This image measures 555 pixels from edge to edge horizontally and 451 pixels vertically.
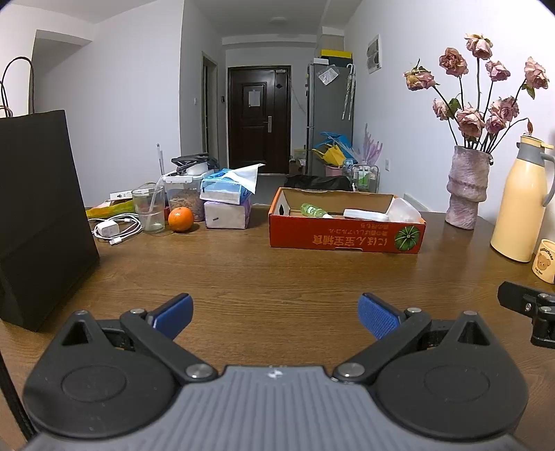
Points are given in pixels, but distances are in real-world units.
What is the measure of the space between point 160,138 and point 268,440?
2.988m

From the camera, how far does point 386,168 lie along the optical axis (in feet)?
6.242

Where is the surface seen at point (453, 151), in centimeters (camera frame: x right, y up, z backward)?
(85.4, 38.7, -99.9)

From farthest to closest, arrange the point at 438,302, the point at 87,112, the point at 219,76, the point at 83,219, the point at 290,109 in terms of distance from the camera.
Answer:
the point at 290,109 → the point at 219,76 → the point at 87,112 → the point at 83,219 → the point at 438,302

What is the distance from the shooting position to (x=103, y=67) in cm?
212.1

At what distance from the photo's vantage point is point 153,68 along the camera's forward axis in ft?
7.202

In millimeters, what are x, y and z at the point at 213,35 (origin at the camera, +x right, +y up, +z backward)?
(-995, 3113, -3170)

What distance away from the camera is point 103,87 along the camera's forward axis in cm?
222.7

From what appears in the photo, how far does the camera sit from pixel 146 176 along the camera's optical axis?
267.8cm

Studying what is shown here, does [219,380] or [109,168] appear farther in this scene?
[109,168]

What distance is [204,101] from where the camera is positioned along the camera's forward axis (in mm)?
3405

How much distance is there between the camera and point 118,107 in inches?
92.19

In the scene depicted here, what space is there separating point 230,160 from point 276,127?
1067mm

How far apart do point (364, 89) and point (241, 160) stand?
2.906m

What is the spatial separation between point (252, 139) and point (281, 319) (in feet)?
15.211

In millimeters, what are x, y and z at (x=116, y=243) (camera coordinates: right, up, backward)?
(-373, -28, -523)

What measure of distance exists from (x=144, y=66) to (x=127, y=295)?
2922 millimetres

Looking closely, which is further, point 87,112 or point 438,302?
point 87,112

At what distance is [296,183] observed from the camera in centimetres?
168.0

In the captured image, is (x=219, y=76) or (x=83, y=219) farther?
(x=219, y=76)

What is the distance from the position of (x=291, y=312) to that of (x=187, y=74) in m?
3.064

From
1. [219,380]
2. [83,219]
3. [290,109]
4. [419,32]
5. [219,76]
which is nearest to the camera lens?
[219,380]

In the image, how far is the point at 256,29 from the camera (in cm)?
333.3
